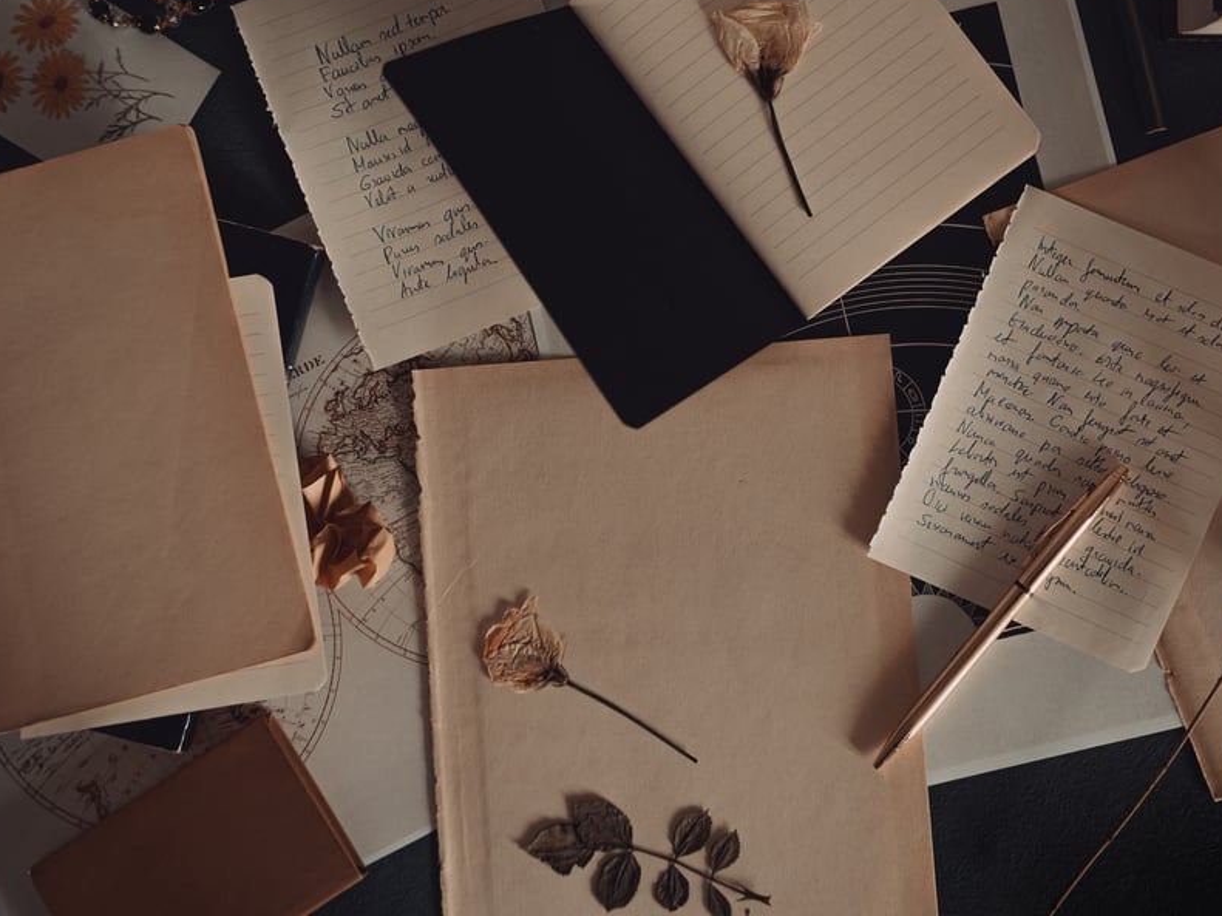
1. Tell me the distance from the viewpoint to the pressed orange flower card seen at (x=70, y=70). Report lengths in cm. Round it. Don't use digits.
fifty-two centimetres
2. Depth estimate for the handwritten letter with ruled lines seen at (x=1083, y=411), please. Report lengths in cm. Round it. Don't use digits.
fifty-two centimetres
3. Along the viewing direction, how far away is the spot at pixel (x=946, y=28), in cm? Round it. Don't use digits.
fifty-one centimetres
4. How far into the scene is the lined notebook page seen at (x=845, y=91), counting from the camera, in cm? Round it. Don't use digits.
fifty-one centimetres
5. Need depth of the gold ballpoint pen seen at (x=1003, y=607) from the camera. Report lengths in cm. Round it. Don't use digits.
fifty centimetres
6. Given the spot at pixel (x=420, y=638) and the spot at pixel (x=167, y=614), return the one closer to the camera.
the spot at pixel (x=167, y=614)
